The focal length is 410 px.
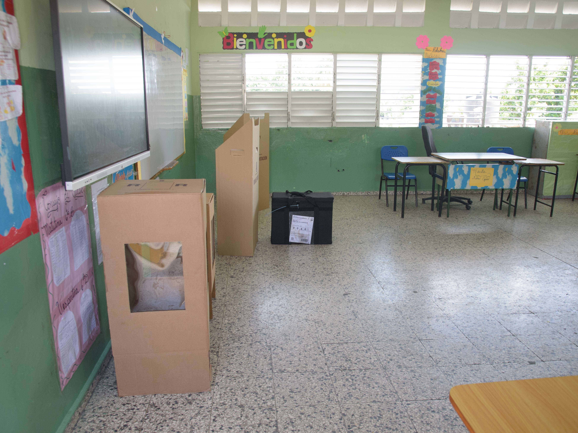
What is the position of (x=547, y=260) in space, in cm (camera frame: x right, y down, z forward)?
(242, 41, 384)

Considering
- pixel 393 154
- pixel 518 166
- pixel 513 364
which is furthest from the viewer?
pixel 393 154

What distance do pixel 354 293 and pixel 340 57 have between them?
4289mm

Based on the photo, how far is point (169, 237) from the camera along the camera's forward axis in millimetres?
1780

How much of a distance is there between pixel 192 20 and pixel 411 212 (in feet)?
13.6

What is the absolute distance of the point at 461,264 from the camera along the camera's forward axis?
12.3ft

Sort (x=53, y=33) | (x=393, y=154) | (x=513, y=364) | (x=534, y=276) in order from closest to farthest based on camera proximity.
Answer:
(x=53, y=33) → (x=513, y=364) → (x=534, y=276) → (x=393, y=154)

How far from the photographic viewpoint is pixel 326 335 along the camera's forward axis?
8.31ft

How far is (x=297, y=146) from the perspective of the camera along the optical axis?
6.49 meters

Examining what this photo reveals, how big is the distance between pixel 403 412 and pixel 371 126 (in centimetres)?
524

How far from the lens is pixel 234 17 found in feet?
19.7

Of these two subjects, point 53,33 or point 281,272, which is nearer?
point 53,33

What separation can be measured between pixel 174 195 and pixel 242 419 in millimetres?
1032

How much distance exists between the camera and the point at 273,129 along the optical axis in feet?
21.1

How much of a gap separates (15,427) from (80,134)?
1090 mm

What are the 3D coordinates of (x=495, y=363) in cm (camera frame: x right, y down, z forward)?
(112, 80, 224)

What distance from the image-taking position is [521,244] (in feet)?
14.1

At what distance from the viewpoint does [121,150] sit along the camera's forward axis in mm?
2298

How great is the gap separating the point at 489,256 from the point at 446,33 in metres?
3.95

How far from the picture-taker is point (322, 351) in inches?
93.1

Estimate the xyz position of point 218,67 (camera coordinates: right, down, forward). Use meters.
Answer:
(-1.05, -2.22, 6.19)

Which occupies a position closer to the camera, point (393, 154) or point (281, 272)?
point (281, 272)
